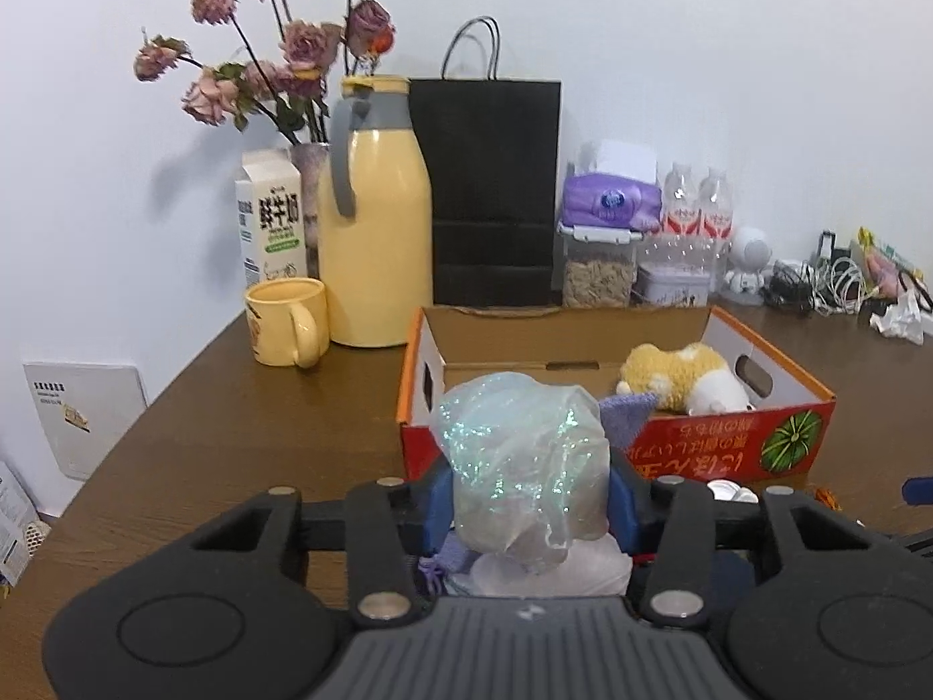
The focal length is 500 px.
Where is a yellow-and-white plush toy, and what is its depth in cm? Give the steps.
Pixel: (694, 380)
Edge pixels: (619, 380), (736, 377)
Size in pixels = √((736 - 619)² + (380 - 377)²) = 117 px
Physical size ≈ 10.7 cm
Distance = focal length × physical size / size in pixels = 500 × 10.7 / 117 = 45.7 cm
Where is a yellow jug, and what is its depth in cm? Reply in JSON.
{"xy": [374, 204], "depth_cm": 50.4}
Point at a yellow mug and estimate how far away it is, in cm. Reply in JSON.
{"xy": [284, 310], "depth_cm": 48.0}
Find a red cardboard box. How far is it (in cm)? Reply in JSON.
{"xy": [563, 346], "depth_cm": 53.4}
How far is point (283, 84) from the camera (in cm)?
48.4
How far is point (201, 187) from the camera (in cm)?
68.8
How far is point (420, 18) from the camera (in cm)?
64.4
